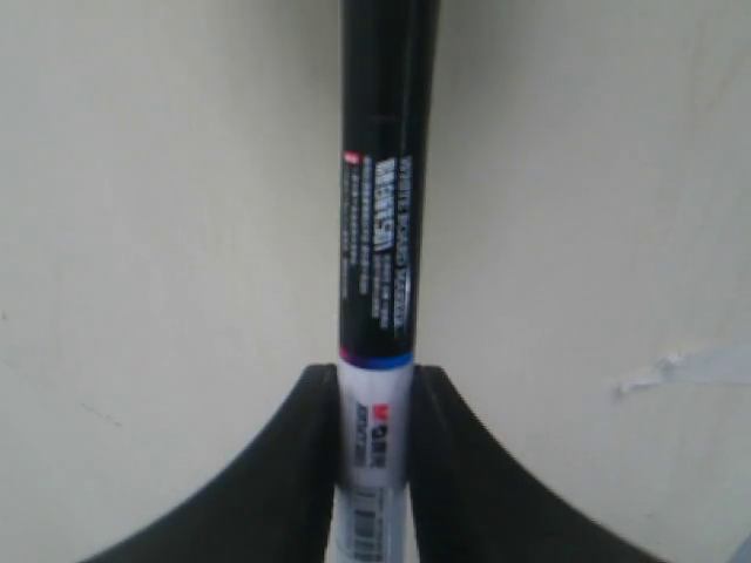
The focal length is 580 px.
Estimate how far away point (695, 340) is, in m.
0.184
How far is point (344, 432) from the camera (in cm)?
10.7
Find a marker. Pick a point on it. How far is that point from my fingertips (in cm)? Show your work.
Where the fingertips would meet: at (381, 409), depth: about 12.0 cm
Marker: at (387, 34), depth: about 8.2 cm
Forward = object depth - fingertip depth = 8.2 - 12.0 = -3.8 cm
Right of the fingertips: about 0.0 cm
Down from the fingertips: about -6.3 cm
Straight-line distance = sqrt(forward^2 + right^2 + down^2) = sqrt((-3.8)^2 + 0.0^2 + (-6.3)^2) = 7.4 cm
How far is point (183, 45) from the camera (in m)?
0.139
